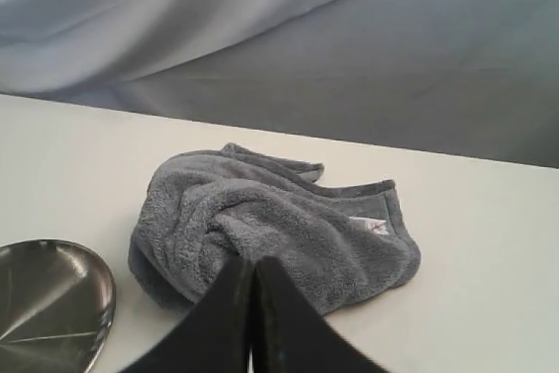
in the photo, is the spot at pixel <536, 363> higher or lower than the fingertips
Lower
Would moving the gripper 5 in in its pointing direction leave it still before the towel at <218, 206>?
Yes
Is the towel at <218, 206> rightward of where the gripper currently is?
No
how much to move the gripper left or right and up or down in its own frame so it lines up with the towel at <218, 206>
0.9 in left / 4.1 in down
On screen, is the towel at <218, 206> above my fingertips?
Yes
